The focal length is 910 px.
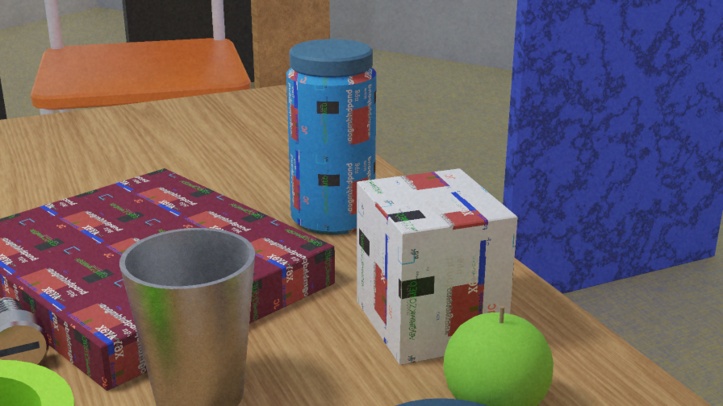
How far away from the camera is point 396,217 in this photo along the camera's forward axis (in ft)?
1.85

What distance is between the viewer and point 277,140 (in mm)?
965

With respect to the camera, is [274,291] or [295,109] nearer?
[274,291]

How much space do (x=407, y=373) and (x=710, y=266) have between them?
68.60 inches

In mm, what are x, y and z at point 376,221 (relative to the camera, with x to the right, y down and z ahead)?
(10, 12, 587)

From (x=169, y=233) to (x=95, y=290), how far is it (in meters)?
0.10

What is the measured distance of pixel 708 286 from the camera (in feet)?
6.69

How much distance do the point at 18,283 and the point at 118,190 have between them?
16.3 cm

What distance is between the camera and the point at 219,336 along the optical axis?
0.50 meters

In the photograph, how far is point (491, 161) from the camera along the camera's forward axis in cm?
274.3

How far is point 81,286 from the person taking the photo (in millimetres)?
608

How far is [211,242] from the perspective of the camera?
0.55 metres

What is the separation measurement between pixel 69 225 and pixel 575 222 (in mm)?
1415

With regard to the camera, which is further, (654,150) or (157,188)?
(654,150)

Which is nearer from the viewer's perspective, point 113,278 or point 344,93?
point 113,278

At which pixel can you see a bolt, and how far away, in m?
[21,333], 0.559 m

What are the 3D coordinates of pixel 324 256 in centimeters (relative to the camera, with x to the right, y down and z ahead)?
(-2.7, 3.9, 66.1)

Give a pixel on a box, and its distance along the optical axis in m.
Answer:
[431,258], 0.556 m

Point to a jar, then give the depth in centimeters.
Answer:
[330, 131], 71.2 centimeters

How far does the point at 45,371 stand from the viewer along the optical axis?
0.49 metres
